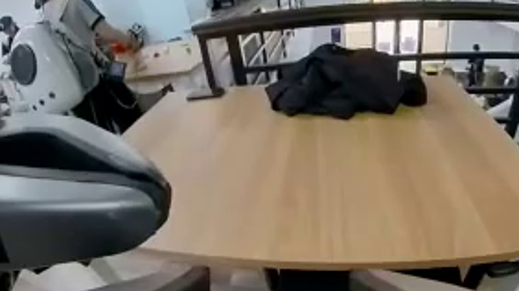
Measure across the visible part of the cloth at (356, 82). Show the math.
Physical size ≈ 47.6 cm
Edge pixels: (281, 78), (424, 87)
Size in pixels = √((424 - 281)² + (87 - 78)²) = 143 px
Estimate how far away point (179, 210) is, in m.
0.59
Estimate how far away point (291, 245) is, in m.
0.48
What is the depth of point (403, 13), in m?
1.09
